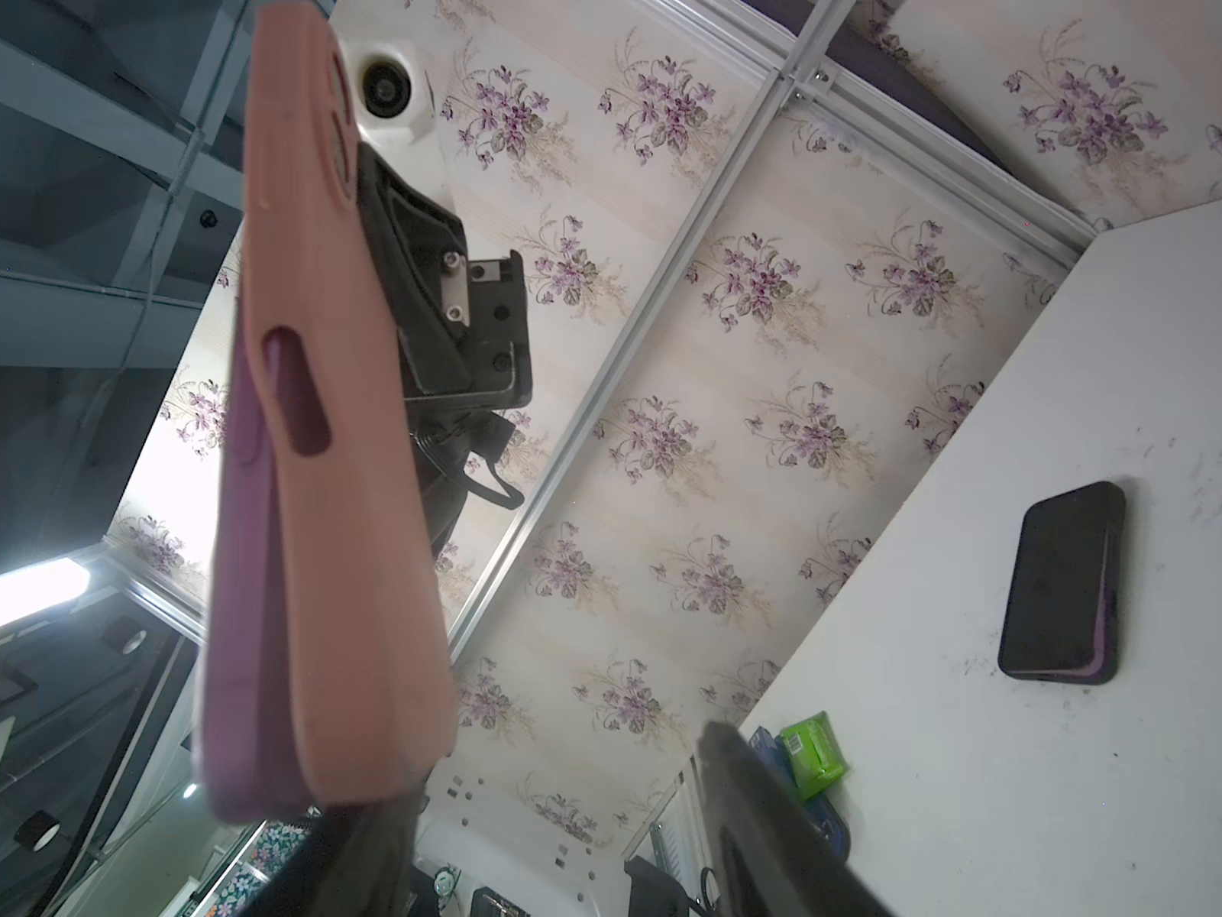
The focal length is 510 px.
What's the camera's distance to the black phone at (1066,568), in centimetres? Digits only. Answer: 38.9
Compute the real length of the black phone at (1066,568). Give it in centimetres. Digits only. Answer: 14.8
